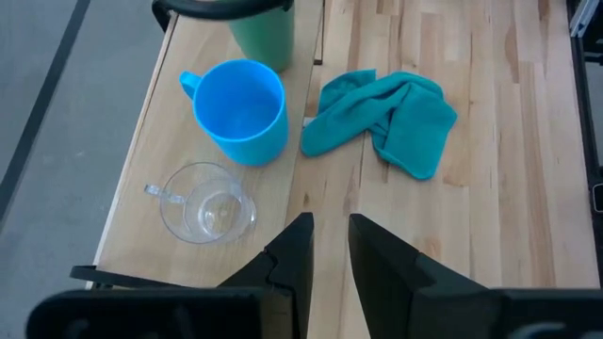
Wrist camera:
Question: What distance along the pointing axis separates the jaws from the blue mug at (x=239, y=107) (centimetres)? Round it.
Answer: I'd say 25cm.

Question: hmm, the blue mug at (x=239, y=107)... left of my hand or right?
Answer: I'm going with left.

